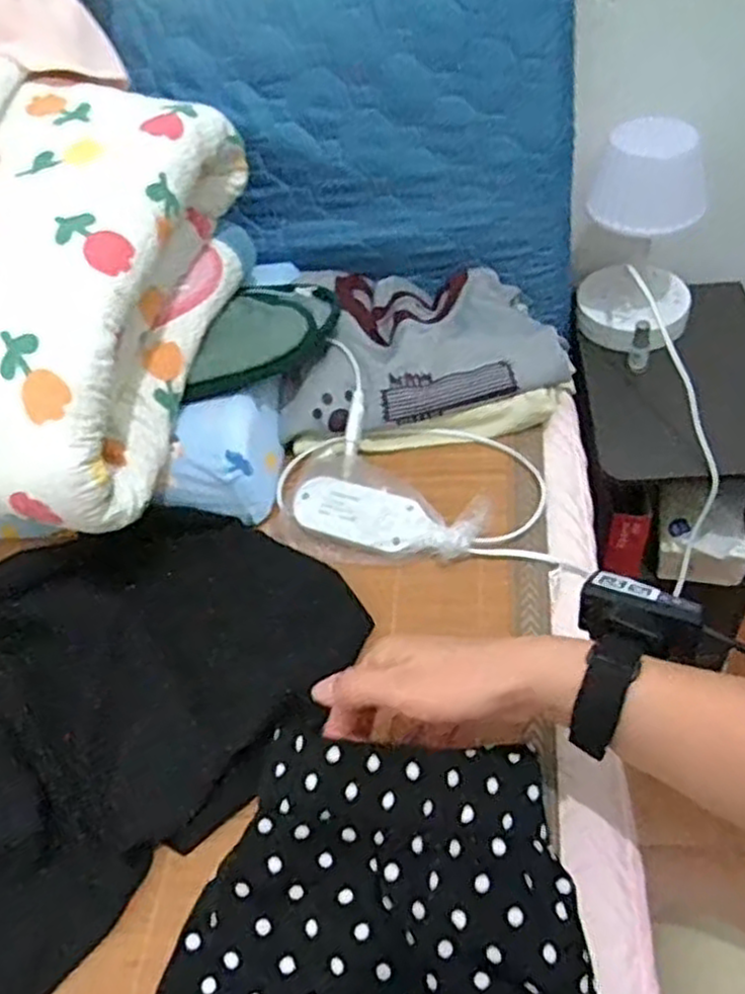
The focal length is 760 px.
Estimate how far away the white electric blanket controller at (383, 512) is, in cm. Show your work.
Edge pixels: (292, 499), (469, 544)
Real span ≈ 14.6 cm
Span in the image = sqrt((469 - 292)^2 + (544 - 499)^2) = 183 px
Depth = focal length * real span / span in the image = 760 * 14.6 / 183 = 60.6 cm
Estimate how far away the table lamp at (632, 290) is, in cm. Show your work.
Edge pixels: (673, 117), (632, 371)
Real span ≈ 25.9 cm
Span in the image = sqrt((673 - 632)^2 + (371 - 117)^2) = 257 px
Depth = focal length * real span / span in the image = 760 * 25.9 / 257 = 76.6 cm
